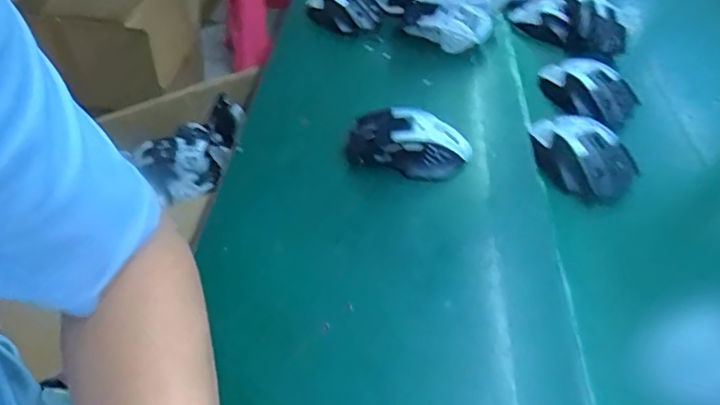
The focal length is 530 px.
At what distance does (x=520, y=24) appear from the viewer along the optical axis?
0.75 meters

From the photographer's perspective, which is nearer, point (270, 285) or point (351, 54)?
point (270, 285)

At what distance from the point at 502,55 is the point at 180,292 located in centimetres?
52.2

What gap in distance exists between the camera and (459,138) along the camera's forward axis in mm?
517

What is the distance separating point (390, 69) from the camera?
656 mm

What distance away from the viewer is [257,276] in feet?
1.39

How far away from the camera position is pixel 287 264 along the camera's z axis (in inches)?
16.85

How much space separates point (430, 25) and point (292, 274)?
403mm

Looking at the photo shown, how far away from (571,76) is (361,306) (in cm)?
38.7

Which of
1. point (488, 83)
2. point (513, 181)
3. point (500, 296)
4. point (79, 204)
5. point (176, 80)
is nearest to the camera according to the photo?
point (79, 204)

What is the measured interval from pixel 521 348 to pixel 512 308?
32mm

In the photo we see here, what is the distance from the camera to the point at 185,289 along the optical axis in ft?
1.08

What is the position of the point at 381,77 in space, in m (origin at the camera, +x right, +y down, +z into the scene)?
(0.026, -0.154, 0.651)

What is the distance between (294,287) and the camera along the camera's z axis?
411 millimetres

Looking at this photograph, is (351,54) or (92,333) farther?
(351,54)

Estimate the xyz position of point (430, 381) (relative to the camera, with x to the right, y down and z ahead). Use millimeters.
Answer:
(48, 122, 361)

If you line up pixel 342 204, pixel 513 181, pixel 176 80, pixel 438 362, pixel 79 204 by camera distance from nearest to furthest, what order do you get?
1. pixel 79 204
2. pixel 438 362
3. pixel 342 204
4. pixel 513 181
5. pixel 176 80

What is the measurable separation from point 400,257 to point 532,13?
48.9 cm

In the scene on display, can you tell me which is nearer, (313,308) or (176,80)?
(313,308)

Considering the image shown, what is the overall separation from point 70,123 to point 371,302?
23.3cm

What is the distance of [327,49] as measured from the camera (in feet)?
2.30

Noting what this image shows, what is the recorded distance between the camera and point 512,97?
0.63m

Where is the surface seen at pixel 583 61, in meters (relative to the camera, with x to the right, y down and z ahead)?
(0.261, -0.164, 0.614)
